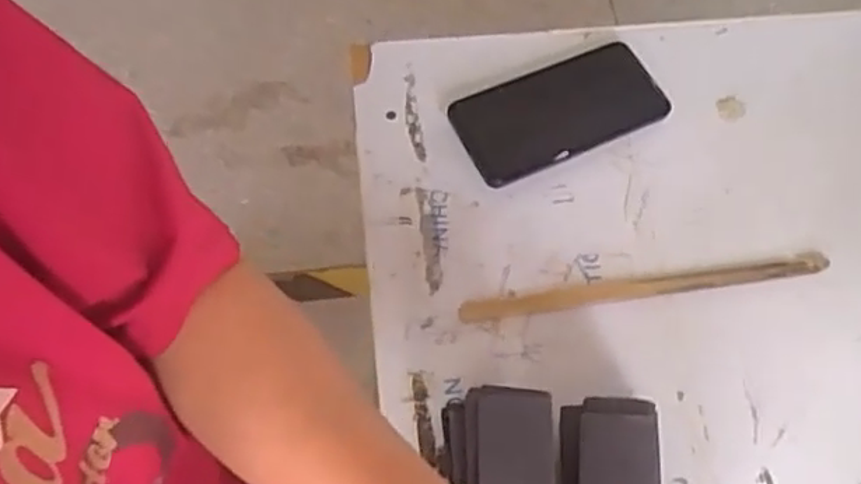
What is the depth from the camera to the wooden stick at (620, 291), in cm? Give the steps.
Opposite edges: (459, 313), (826, 259)
Physical span across the view ≈ 26.3 cm
Span in the image = √((826 − 459)² + (313 − 259)²) = 371 px
Focal length ≈ 810 px
Distance = focal length × physical span / span in the image = 810 × 26.3 / 371 = 57.4 cm
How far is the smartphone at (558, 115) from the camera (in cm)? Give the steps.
Opposite edges: (465, 152), (650, 75)
Physical span across the view ≈ 15.7 cm
Span in the image = √((650 − 465)² + (152 − 75)²) = 200 px
Distance = focal length × physical span / span in the image = 810 × 15.7 / 200 = 63.6 cm
